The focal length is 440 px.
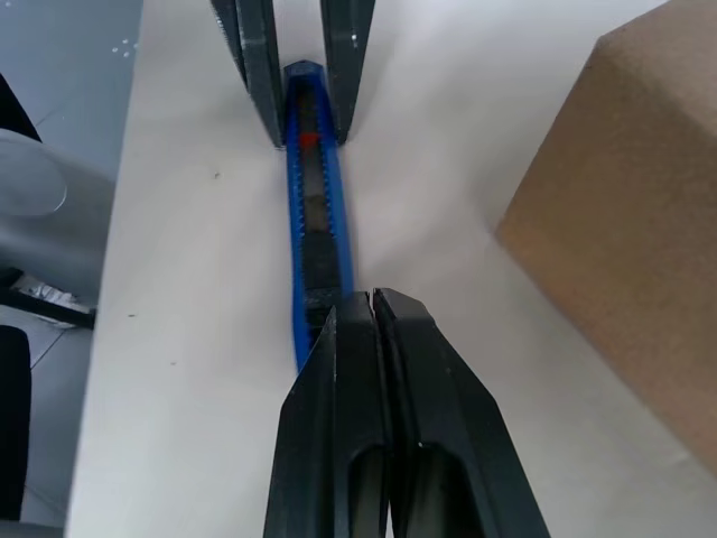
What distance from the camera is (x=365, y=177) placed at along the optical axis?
13.2cm

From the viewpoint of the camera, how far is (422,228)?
124mm

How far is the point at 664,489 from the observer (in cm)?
9.6

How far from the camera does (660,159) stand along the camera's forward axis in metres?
0.068

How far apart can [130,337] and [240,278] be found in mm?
31

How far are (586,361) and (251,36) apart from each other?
116mm

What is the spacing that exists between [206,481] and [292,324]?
0.040m

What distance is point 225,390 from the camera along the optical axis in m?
0.106

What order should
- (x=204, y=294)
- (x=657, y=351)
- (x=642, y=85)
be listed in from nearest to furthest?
(x=642, y=85), (x=657, y=351), (x=204, y=294)

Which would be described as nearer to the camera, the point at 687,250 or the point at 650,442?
the point at 687,250

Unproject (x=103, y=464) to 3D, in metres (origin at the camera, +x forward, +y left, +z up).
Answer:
(0.100, 0.056, -0.045)

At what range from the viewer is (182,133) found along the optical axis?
5.59 inches

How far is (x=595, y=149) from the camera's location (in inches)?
3.06

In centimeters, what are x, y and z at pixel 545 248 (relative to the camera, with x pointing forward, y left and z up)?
(10.3, -4.5, 0.5)

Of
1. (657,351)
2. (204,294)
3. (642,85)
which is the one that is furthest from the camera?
(204,294)

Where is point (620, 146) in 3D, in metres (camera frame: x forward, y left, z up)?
(0.073, -0.045, 0.020)

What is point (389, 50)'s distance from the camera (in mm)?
153

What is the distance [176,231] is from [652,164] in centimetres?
11.3

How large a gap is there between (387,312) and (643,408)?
69 millimetres

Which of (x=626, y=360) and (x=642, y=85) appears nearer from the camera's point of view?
(x=642, y=85)

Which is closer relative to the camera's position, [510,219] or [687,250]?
[687,250]

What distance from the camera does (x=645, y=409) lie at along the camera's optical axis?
0.100 m

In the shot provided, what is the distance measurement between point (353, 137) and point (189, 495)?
0.106m
